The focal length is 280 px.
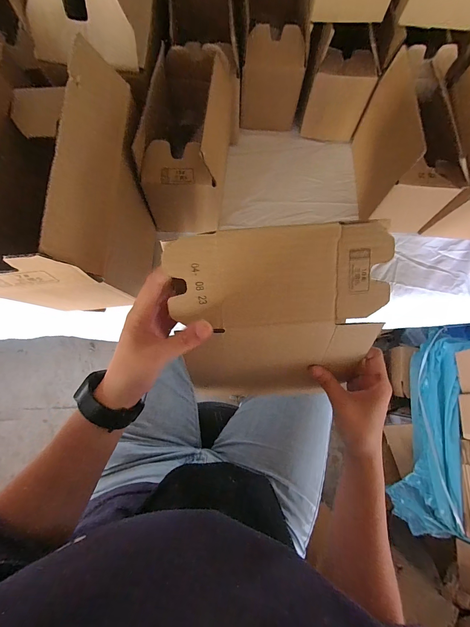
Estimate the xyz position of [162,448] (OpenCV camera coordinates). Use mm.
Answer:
(-123, 227, 480)

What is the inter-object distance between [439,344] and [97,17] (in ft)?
2.959

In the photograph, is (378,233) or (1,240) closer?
(378,233)

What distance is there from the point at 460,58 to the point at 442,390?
2.115ft

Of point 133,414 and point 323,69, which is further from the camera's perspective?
point 323,69

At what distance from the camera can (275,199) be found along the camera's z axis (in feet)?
1.620

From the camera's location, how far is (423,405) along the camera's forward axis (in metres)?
0.713

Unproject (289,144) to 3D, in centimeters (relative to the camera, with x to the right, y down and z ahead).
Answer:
(10.1, -31.4, 52.8)

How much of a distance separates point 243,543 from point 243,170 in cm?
52.1

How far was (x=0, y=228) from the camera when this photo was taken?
326mm

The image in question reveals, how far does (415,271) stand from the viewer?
0.480 meters

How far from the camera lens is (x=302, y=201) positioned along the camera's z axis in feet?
1.626

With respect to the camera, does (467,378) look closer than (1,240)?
No

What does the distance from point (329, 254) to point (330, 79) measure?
32.6 centimetres

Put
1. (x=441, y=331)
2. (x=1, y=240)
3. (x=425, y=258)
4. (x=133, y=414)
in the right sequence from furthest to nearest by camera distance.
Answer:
(x=441, y=331)
(x=425, y=258)
(x=1, y=240)
(x=133, y=414)

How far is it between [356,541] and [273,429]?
0.211 meters

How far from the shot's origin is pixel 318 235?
0.254m

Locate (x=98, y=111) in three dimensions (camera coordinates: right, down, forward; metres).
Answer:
(-0.139, -0.206, 0.290)

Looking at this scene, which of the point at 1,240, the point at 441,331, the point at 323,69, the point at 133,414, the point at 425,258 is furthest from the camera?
the point at 441,331

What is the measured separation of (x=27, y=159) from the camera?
34.4cm

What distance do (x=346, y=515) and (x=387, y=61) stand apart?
0.596 m

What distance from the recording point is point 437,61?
1.233ft

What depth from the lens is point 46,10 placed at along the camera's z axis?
0.316 meters
